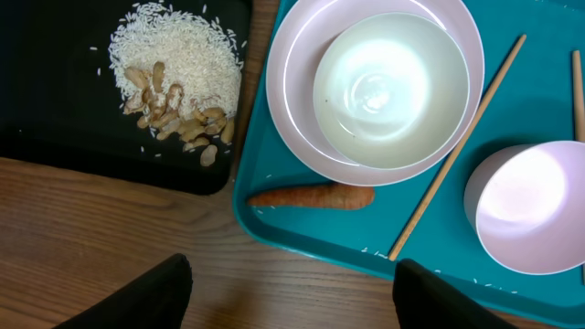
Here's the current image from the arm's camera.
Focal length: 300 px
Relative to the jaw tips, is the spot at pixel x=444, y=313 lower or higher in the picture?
Lower
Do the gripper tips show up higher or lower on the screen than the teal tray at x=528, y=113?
Lower
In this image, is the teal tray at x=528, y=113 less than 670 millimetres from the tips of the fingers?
Yes
